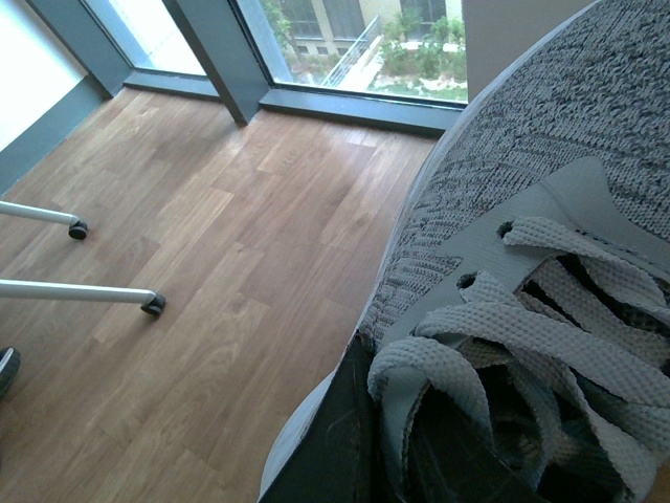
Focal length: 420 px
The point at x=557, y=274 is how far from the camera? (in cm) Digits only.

8.5

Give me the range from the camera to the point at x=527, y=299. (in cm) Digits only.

8.3

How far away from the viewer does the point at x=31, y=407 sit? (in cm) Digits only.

94.6

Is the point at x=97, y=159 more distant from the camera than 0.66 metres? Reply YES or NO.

YES

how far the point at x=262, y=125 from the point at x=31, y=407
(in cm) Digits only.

95.8

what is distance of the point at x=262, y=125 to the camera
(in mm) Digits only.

1308

